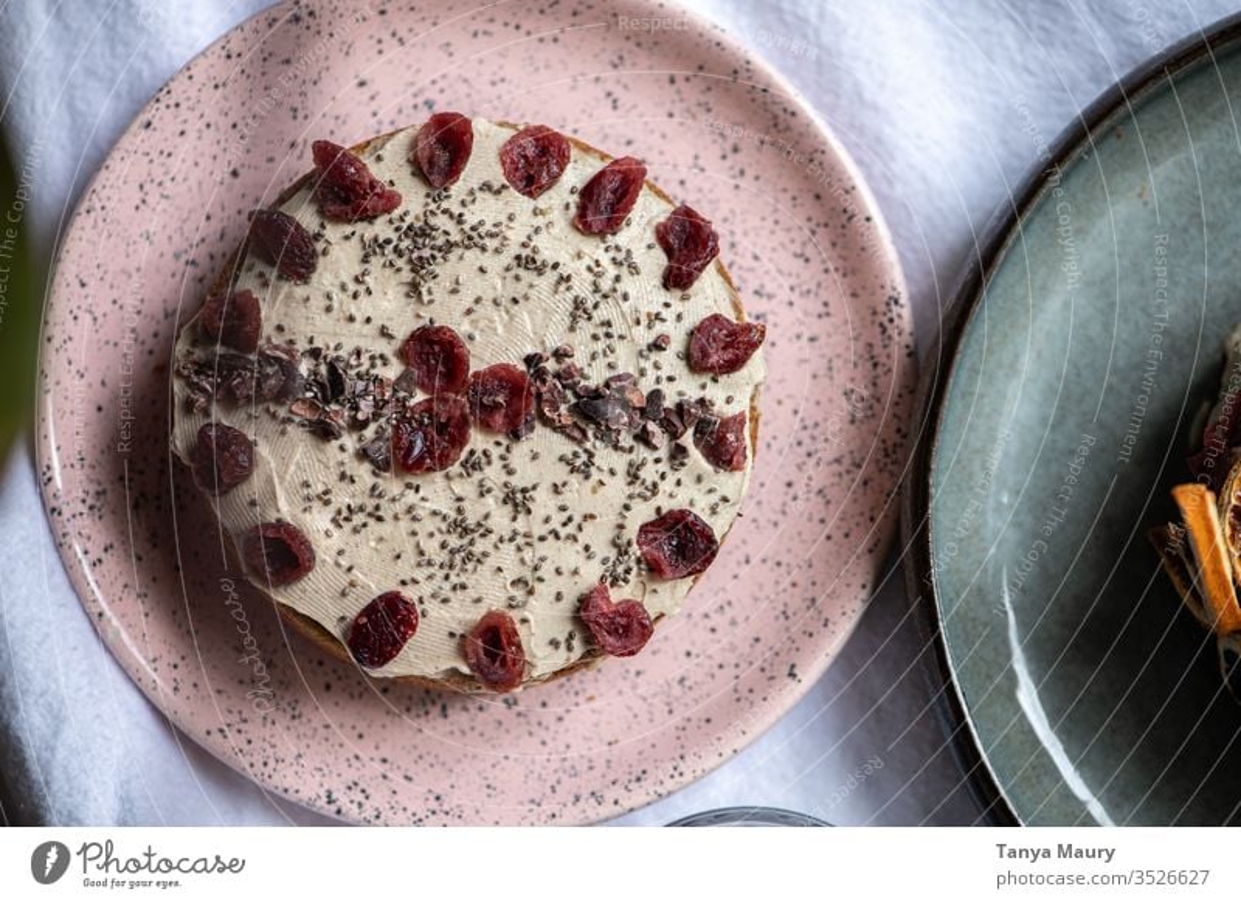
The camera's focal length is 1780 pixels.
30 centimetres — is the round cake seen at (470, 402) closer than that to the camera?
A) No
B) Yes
A
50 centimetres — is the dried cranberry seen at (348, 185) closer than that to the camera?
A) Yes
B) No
A
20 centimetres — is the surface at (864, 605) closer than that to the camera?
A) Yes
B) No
B
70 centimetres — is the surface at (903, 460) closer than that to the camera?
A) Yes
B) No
A
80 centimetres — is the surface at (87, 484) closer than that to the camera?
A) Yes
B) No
A
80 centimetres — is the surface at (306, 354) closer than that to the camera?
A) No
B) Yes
B
